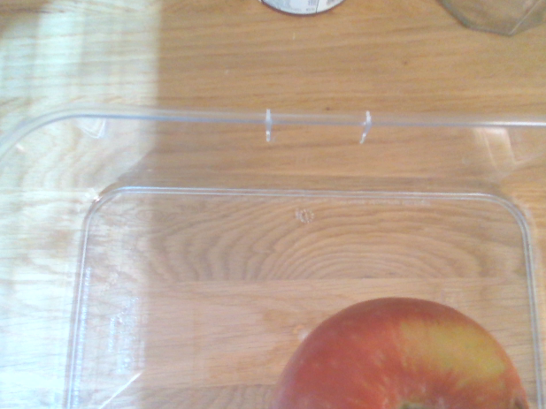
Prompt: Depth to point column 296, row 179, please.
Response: Around 261 millimeters.

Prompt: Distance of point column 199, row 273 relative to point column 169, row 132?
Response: Looks like 71 millimeters.

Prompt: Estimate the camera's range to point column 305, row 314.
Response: Depth: 250 millimeters.

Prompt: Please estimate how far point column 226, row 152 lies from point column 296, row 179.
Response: Straight line: 37 millimeters.

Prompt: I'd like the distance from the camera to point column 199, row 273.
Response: Roughly 253 millimeters from the viewpoint.

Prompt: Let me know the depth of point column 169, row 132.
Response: 264 millimeters from the camera.

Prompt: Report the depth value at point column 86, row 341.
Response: I'd say 247 millimeters.

